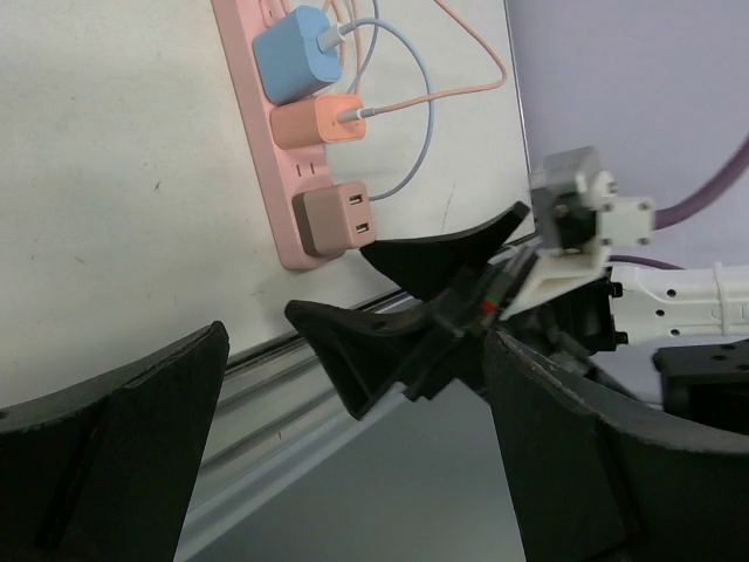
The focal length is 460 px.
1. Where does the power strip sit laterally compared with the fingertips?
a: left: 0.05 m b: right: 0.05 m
a
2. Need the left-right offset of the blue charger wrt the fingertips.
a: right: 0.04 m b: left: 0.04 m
b
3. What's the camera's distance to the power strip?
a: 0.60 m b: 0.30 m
b
